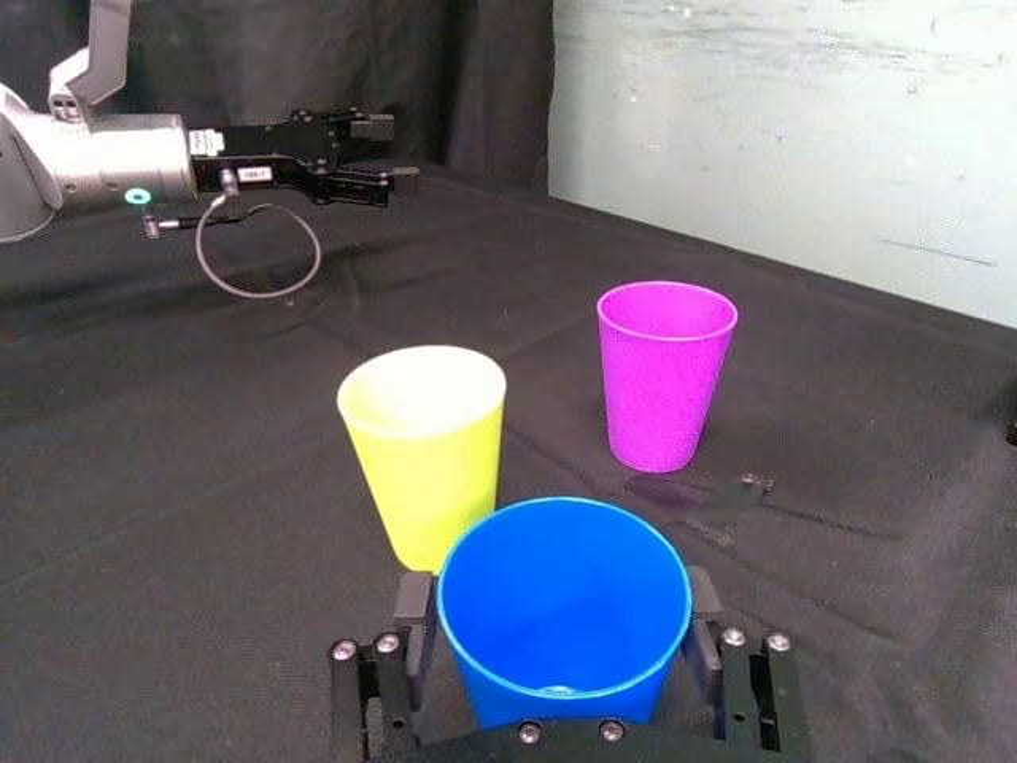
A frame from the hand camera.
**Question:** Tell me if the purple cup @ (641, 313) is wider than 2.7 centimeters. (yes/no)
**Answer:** Yes.

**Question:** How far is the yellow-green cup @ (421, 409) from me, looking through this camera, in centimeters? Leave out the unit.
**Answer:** 26.8

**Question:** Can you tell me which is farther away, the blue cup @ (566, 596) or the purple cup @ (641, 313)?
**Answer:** purple cup

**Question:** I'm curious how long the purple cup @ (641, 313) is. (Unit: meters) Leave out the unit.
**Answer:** 0.096

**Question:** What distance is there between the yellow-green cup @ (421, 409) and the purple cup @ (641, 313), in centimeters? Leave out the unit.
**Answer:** 12.8

